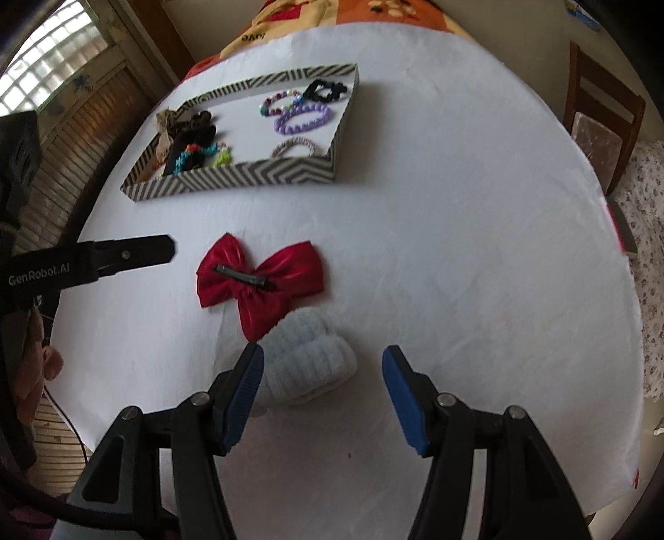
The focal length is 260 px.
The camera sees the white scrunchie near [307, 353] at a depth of 13.6 centimetres.
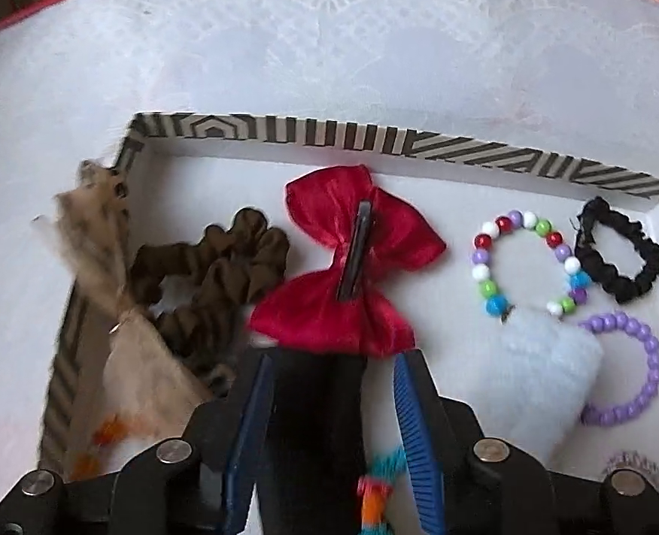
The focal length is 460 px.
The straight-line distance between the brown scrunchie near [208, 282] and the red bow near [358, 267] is 6.7 centimetres.
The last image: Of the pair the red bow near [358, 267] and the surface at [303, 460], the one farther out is the red bow near [358, 267].
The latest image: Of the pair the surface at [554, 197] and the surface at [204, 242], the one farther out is the surface at [554, 197].
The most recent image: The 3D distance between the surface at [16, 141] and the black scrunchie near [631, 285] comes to 38.5 centimetres.
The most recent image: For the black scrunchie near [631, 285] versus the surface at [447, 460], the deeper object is the black scrunchie near [631, 285].
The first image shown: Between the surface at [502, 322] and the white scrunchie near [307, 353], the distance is 14.0 centimetres.
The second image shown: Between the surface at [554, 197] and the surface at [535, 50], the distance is 10.0 centimetres.
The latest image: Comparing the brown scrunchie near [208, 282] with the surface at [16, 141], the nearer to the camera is the brown scrunchie near [208, 282].
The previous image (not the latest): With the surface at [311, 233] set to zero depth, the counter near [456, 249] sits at -3.1 centimetres.
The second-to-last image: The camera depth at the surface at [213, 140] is 30.4 centimetres.
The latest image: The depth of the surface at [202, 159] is 24.6 centimetres.
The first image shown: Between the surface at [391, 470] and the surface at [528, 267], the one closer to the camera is the surface at [391, 470].
